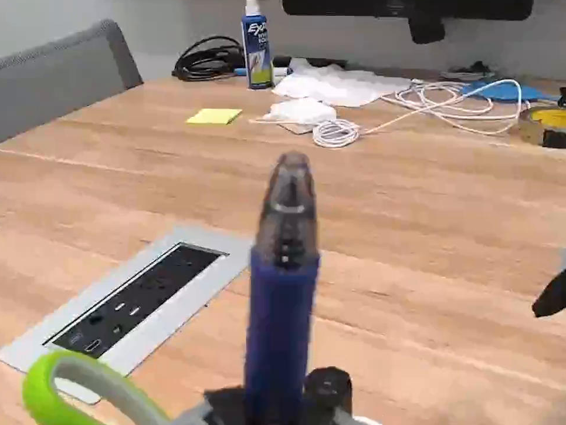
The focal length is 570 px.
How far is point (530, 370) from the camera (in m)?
0.401
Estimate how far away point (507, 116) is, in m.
0.884
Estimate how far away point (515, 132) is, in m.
0.819
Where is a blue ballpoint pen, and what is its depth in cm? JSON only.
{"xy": [287, 254], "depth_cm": 8.4}
